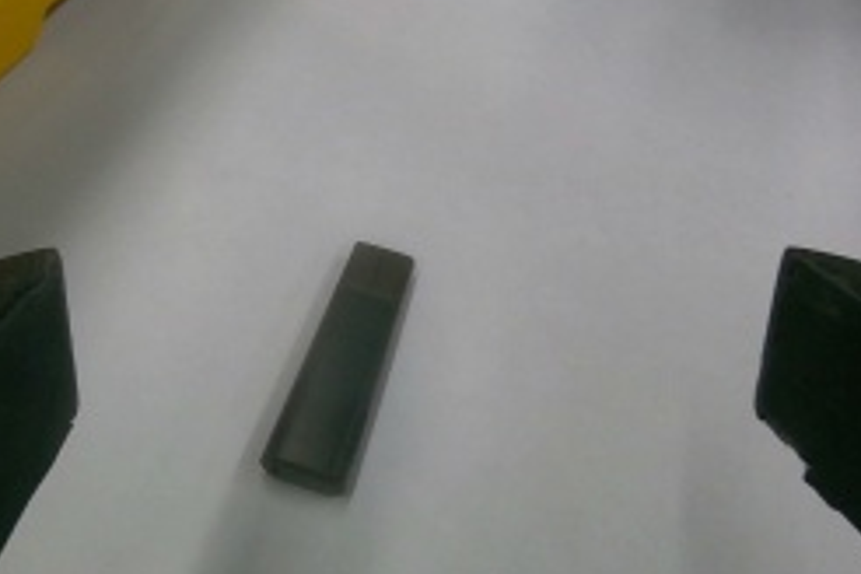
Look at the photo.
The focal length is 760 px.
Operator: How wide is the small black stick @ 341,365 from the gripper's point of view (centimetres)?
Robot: 1.8 cm wide.
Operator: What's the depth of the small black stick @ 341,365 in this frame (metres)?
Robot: About 0.171 m from the camera.
